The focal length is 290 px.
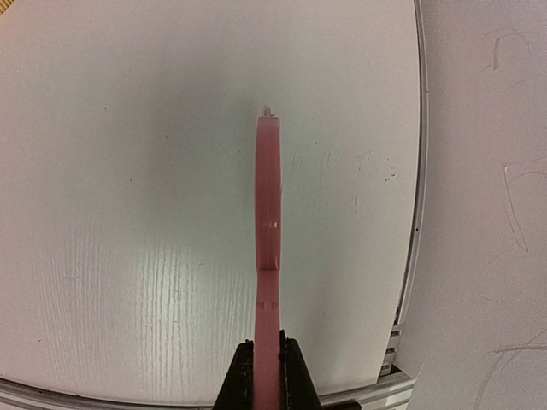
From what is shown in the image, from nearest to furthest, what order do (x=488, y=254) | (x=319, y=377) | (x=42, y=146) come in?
(x=42, y=146)
(x=488, y=254)
(x=319, y=377)

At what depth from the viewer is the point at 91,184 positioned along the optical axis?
0.778 feet

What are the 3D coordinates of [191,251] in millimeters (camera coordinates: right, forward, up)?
(-71, 268, -43)

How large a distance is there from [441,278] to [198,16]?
1.374 ft

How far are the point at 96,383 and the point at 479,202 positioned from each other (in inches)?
18.87

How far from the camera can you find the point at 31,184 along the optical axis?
0.714ft

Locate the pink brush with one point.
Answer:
[269,214]

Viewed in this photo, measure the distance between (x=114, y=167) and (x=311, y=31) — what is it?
25.5cm

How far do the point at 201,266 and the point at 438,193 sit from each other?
0.307m

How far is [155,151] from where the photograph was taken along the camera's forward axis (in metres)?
0.254

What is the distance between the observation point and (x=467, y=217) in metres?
0.298

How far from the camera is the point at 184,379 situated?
10.68 inches

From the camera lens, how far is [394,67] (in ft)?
1.069

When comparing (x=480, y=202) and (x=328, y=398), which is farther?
(x=328, y=398)

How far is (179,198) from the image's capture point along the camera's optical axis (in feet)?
0.861

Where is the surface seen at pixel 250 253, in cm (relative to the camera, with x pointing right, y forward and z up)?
(-1.6, 28.6, -4.7)

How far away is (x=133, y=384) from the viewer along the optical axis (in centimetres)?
25.5

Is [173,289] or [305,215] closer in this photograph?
[173,289]
